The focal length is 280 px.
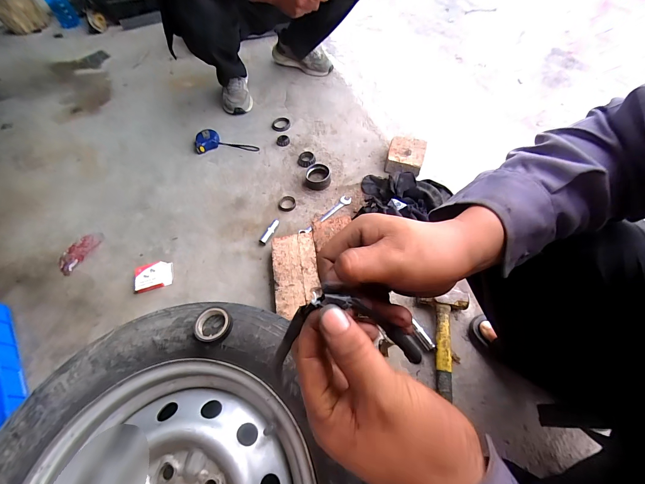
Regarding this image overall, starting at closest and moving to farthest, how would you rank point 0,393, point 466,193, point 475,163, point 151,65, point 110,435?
point 466,193
point 110,435
point 0,393
point 151,65
point 475,163

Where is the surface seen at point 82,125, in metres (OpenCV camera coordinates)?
(-0.928, -0.452, 1.103)

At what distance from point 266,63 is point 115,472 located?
4.488 feet

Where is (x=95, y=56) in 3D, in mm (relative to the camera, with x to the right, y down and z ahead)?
(-1123, -917, 1412)

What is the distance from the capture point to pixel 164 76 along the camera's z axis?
4.283ft

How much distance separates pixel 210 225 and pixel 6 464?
0.58 m

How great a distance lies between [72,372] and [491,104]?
1879mm

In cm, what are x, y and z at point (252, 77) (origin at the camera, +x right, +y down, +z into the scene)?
(-28.8, -67.4, 116.5)

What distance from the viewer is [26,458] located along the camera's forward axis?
0.40 metres

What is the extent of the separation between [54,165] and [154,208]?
0.49m

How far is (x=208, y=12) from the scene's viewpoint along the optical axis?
0.70m

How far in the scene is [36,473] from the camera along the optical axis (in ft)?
1.31

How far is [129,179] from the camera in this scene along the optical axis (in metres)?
0.94

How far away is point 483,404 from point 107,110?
1.57 m

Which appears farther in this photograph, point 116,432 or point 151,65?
point 151,65

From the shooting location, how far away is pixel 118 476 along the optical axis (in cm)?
42.4

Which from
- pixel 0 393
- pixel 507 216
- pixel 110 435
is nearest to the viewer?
pixel 507 216

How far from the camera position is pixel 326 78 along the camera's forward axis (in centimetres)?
116.7

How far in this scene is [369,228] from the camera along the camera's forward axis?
0.22 m

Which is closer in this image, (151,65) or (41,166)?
(41,166)

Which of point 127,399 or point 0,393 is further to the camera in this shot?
point 0,393

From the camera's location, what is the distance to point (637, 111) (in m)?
0.24

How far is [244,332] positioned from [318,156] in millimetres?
653
